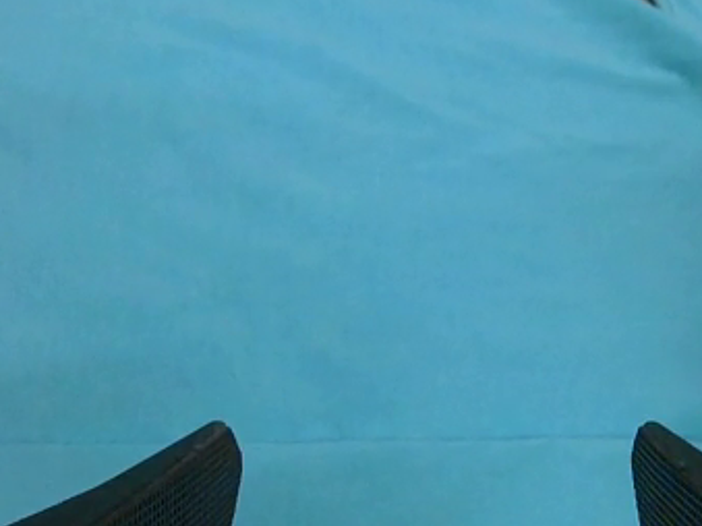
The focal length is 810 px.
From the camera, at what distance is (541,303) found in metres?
0.29

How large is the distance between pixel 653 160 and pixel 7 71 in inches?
9.72

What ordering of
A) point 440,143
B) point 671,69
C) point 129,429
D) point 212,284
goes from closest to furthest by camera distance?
1. point 129,429
2. point 212,284
3. point 440,143
4. point 671,69

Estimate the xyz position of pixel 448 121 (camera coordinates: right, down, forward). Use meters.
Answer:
(0.037, -0.052, 0.305)

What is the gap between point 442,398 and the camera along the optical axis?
26.7 centimetres

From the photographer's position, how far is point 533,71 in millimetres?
331

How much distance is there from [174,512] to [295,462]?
123 millimetres

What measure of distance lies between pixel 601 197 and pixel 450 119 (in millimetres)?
72

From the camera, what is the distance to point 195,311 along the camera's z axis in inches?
9.65

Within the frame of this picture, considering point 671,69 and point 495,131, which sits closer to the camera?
point 495,131

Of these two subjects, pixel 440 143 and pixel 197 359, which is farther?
pixel 440 143

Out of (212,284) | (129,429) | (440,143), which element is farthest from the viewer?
(440,143)

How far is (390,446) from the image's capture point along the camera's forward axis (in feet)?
0.83

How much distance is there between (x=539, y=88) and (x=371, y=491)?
178 mm

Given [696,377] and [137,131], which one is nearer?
[137,131]

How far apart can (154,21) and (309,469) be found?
0.482ft

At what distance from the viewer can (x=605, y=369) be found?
298mm

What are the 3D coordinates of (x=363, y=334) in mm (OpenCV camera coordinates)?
(4, 23, 263)

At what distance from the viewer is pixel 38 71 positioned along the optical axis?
251mm

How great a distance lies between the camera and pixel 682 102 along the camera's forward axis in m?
0.36

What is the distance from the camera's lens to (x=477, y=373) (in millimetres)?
276

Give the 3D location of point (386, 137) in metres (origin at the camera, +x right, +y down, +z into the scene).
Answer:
(0.013, -0.044, 0.291)

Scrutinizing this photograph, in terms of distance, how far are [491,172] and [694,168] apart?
11.3cm
